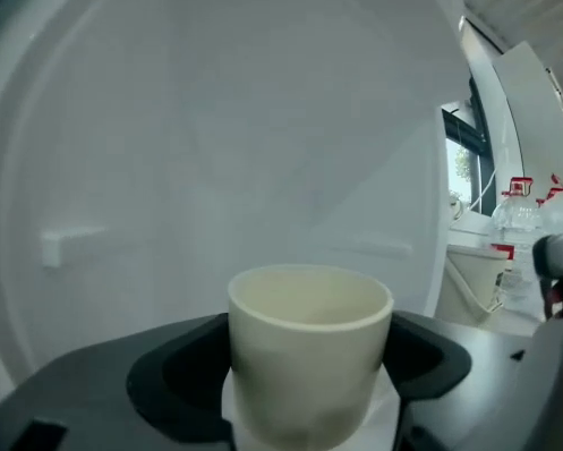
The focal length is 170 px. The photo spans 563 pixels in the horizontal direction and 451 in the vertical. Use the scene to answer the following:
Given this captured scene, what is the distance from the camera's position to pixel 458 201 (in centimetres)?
46.1

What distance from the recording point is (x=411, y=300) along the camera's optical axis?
0.421ft

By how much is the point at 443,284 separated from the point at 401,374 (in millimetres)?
403

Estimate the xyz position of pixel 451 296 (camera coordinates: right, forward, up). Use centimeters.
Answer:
(39.3, 26.8, -17.0)

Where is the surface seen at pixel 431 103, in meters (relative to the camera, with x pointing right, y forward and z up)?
(0.143, 0.109, 0.123)

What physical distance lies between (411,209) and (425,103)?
0.110 m

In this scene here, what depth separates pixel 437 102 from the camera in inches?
4.17

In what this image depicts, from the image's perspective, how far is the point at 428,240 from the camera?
0.399 ft

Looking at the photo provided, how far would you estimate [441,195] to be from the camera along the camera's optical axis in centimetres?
11.3

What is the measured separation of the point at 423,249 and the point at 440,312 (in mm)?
373

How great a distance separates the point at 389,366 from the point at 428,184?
15.4cm

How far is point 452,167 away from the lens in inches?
33.02

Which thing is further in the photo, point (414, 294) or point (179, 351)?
point (414, 294)

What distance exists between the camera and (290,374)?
0.064m

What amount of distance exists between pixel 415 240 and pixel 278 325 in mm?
146

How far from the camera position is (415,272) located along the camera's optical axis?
5.08 inches

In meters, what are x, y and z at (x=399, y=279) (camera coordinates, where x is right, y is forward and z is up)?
(0.114, 0.140, -0.054)

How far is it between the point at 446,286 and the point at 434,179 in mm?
358

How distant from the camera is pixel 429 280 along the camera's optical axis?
12.0 cm
